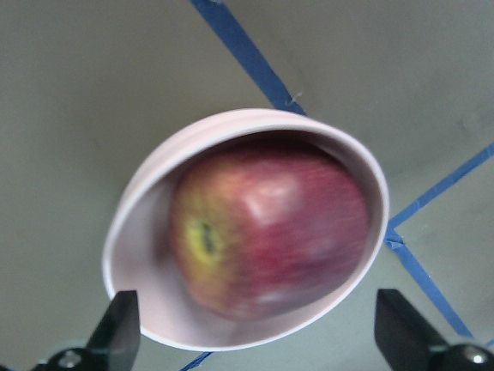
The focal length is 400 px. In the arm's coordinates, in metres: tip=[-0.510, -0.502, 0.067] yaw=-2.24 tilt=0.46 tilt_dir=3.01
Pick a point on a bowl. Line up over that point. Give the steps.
Bowl: at (138, 262)
Going straight down, the gripper lands at: (255, 302)
Gap right in the picture ≈ -0.045 m
Gap up in the picture ≈ -0.013 m (as if seen from straight overhead; perspective puts the point's pixel above the landing spot)
Picture right, in the arm's axes = (cos(yaw), sin(yaw)) = (cos(-2.24), sin(-2.24)) = (-0.620, -0.784)
Picture up, in the arm's axes = (-sin(yaw), cos(yaw)) = (0.784, -0.620)
Move = gap right × picture right + gap up × picture up = -0.045 × (-0.620, -0.784) + (-0.013) × (0.784, -0.620) = (0.018, 0.043) m
Target = tip + move = (-0.510, -0.502) + (0.018, 0.043) = (-0.492, -0.459) m
Length of the move = √(0.018² + 0.043²) = 0.047 m
Lined up already (within 0.02 m)? 0.047 ≥ 0.02, so no
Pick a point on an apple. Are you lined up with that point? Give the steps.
Apple: at (269, 219)
Going straight down, the gripper lands at: (255, 302)
Gap right in the picture ≈ 0.007 m
Gap up in the picture ≈ 0.033 m
Picture right, in the arm's axes = (cos(yaw), sin(yaw)) = (cos(-2.24), sin(-2.24)) = (-0.620, -0.784)
Picture up, in the arm's axes = (-sin(yaw), cos(yaw)) = (0.784, -0.620)
Move = gap right × picture right + gap up × picture up = 0.007 × (-0.620, -0.784) + 0.033 × (0.784, -0.620) = (0.022, -0.026) m
Target = tip + move = (-0.510, -0.502) + (0.022, -0.026) = (-0.488, -0.528) m
Length of the move = √(0.022² + (-0.026)²) = 0.034 m
Lined up (within 0.02 m)? 0.034 ≥ 0.02, so no
